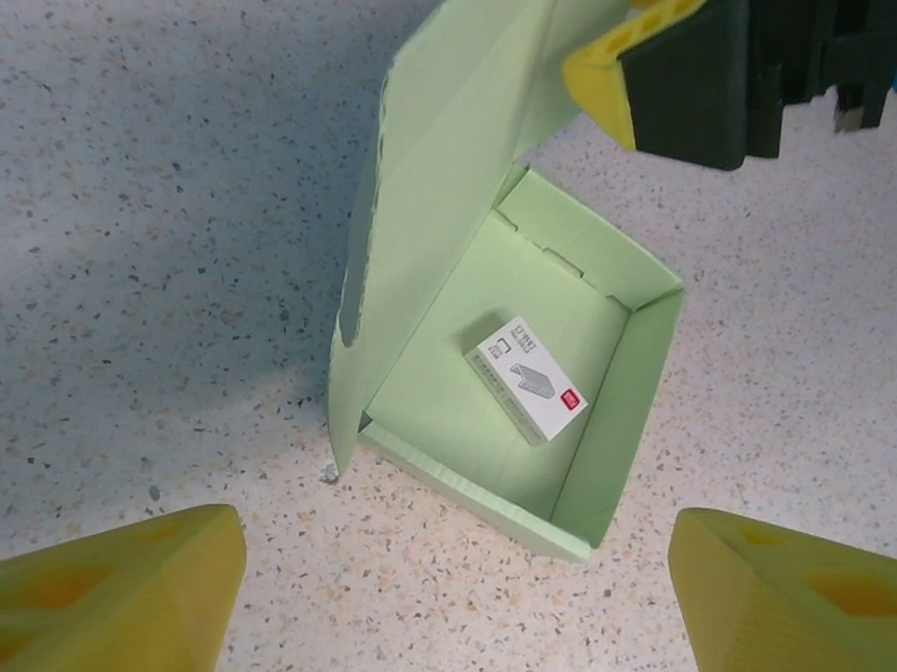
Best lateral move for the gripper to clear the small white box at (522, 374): left.
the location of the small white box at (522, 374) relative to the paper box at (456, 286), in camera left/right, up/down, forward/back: 3.0 cm to the right, 4.3 cm down and 2.4 cm back
